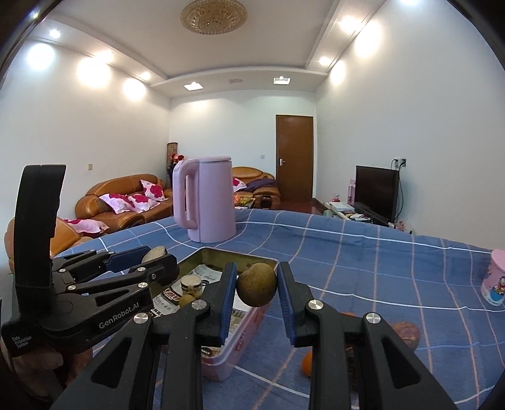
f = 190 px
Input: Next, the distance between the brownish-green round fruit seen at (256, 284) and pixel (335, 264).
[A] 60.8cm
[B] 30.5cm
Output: B
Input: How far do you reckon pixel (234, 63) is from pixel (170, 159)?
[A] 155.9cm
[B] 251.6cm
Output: B
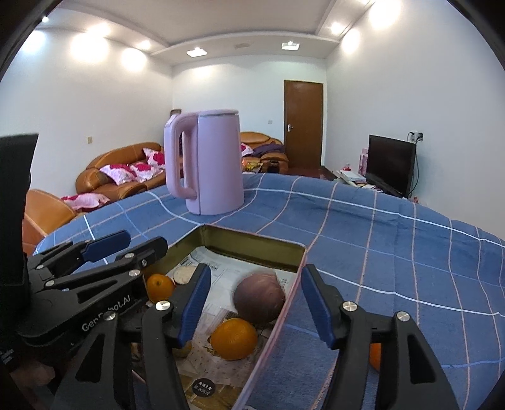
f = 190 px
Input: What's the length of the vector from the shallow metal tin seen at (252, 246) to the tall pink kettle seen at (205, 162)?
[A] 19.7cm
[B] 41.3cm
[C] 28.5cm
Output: A
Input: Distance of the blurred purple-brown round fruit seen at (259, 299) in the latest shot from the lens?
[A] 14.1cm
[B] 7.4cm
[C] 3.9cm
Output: A
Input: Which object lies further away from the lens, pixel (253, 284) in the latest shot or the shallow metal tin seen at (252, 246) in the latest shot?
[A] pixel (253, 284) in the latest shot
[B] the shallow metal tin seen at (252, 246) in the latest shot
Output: B
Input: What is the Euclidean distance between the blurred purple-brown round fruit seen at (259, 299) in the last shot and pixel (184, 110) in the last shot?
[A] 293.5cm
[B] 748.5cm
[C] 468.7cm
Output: C
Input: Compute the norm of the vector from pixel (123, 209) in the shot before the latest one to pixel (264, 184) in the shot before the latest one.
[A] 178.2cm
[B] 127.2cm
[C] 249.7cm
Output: C
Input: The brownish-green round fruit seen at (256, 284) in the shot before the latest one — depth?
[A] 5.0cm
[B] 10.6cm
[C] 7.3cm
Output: B
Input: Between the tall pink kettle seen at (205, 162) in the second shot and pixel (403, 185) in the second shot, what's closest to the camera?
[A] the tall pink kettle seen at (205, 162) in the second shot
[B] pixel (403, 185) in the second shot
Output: A
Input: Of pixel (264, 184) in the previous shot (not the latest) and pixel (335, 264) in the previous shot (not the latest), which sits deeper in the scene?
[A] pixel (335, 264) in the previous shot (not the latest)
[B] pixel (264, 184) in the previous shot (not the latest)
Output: B
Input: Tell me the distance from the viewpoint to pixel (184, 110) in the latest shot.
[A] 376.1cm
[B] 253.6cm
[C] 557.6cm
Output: A
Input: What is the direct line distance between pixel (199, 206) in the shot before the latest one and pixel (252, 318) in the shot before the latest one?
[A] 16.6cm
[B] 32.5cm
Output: B
